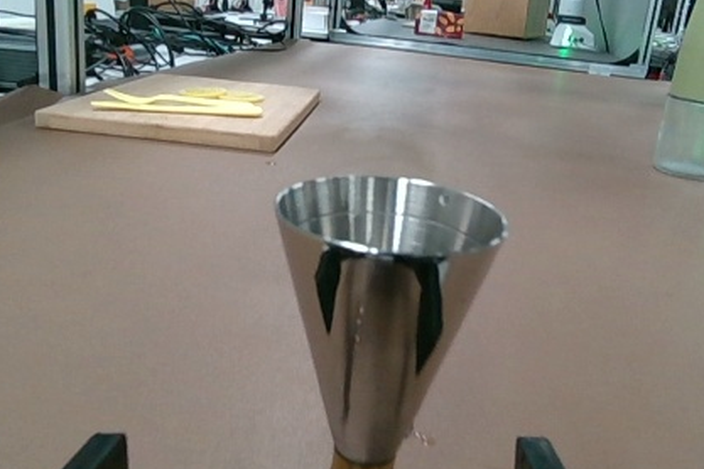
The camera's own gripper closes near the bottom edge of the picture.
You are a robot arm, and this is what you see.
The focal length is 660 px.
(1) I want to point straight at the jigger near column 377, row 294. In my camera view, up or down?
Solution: up
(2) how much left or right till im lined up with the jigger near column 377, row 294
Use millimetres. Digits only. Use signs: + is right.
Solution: 12
